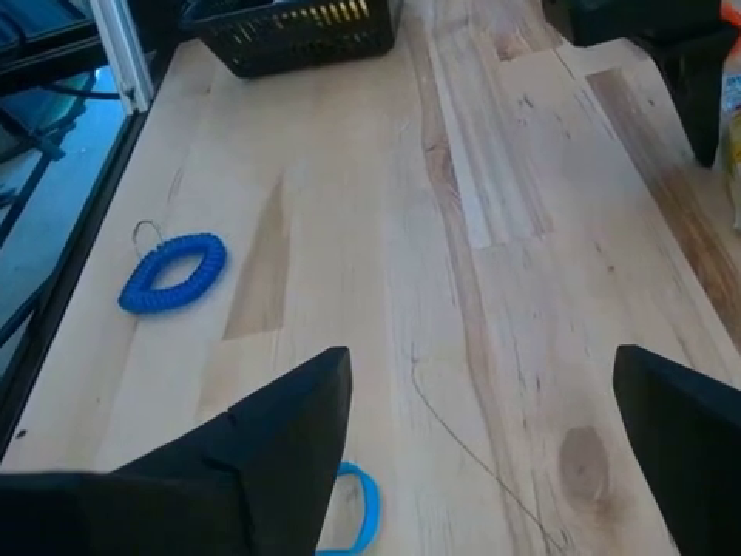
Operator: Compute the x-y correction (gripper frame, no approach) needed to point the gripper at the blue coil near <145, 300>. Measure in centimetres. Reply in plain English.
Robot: To line the gripper up with the blue coil near <145, 300> in its own frame, it should move 16.5cm to the left and 4.5cm down.
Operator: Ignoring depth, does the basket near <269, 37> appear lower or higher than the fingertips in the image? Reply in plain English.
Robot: In the image, the basket near <269, 37> appears higher than the fingertips.
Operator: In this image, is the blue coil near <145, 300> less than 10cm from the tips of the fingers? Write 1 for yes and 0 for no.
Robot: 0
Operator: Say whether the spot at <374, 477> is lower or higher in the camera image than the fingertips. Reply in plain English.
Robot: In the camera image, the spot at <374, 477> appears lower than the fingertips.
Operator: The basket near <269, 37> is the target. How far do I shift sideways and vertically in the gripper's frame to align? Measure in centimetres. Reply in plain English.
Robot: The sideways and vertical offset from the gripper's axis to the basket near <269, 37> is 13.7cm to the left and 9.0cm up.
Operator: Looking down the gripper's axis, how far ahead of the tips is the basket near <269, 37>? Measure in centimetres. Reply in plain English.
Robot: 29.5cm.
